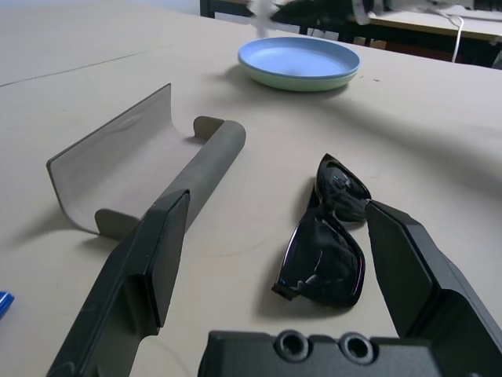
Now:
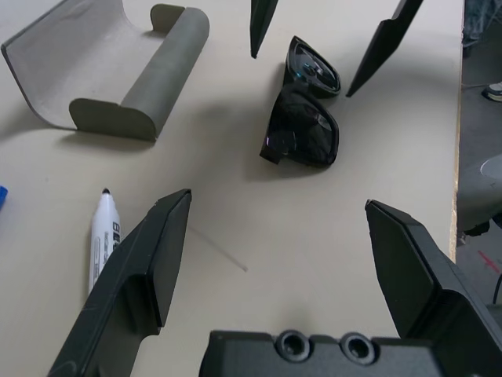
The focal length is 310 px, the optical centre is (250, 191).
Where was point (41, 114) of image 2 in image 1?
[71, 216]
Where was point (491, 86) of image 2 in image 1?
out of view
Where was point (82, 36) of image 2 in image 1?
[126, 144]
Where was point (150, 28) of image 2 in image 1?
[192, 135]
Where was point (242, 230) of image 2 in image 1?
out of view
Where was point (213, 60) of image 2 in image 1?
[245, 170]
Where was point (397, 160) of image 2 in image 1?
hidden
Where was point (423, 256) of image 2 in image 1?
on the gripper
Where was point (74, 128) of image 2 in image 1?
[97, 232]
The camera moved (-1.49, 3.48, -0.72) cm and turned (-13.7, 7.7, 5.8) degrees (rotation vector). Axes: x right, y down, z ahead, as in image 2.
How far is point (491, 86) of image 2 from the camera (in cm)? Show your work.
Match in image 1: out of view, so can't triangulate
Estimated depth: about 155.9 cm
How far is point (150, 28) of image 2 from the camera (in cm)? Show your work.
Match in image 1: (192, 135)
Lens distortion: small
Without the rotation = (192, 135) rotated by (13.7, -7.7, -5.8) degrees = (131, 59)
Disparity in y = 59 - 28 = 31 px
Pixels from centre = 59 - 191 = -132 px
Depth = (focal length * move down - pixels from centre * move ahead) / disparity = (310 * 3.48 - (-132) * (-0.72)) / 31 = (1078.8 - 95.04) / 31 = 983.76 / 31 = 31.7 cm
